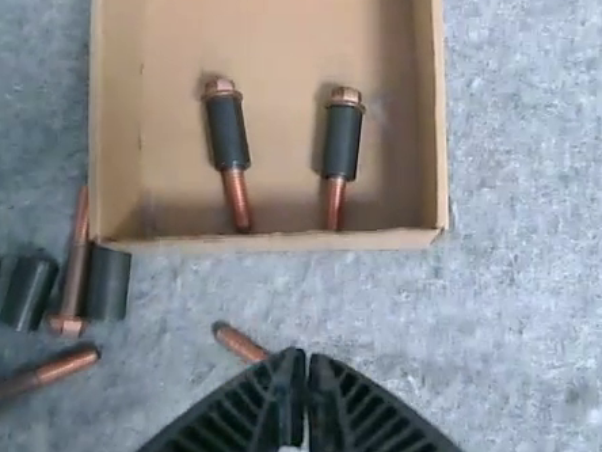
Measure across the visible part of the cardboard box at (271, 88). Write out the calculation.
True size ≈ 15.2 cm
Edge pixels: (90, 88), (444, 88)
Apparent size = 444 - 90 = 354 px
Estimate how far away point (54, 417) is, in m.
0.29
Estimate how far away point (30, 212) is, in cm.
30.8
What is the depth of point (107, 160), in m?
0.27
